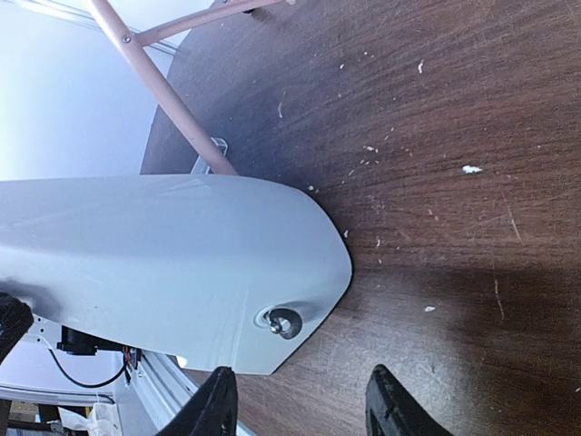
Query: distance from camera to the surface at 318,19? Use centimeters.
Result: In this image, the depth of the surface at 318,19 is roughly 23.6 cm.
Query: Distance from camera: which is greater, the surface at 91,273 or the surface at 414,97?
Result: Measured from the camera, the farther of the surface at 91,273 and the surface at 414,97 is the surface at 414,97.
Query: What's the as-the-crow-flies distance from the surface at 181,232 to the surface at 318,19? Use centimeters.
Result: Measured in 3D, the distance from the surface at 181,232 to the surface at 318,19 is 22.2 cm.
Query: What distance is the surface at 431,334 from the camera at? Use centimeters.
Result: The distance between the lens and the surface at 431,334 is 12.0 cm.
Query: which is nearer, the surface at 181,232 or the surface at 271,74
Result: Checking the surface at 181,232 against the surface at 271,74, the one with less depth is the surface at 181,232.
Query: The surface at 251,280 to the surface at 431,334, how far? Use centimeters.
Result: A straight line from the surface at 251,280 to the surface at 431,334 would be 8.4 cm long.
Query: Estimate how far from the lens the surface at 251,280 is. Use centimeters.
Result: The depth at the surface at 251,280 is 13.6 cm.
